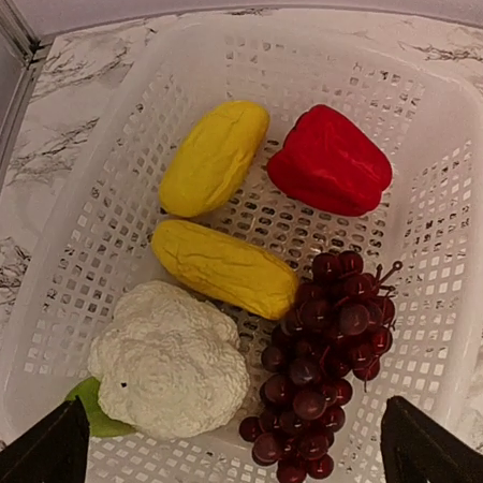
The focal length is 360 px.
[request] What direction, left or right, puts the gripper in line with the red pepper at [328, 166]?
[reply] Right
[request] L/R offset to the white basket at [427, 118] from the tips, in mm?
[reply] Right by 158 mm
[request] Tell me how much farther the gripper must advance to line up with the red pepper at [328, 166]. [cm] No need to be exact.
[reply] 18 cm
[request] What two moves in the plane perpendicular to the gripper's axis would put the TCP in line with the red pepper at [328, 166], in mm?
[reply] Right by 69 mm, then up by 28 mm
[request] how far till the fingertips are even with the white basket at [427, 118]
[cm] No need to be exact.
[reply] 21 cm
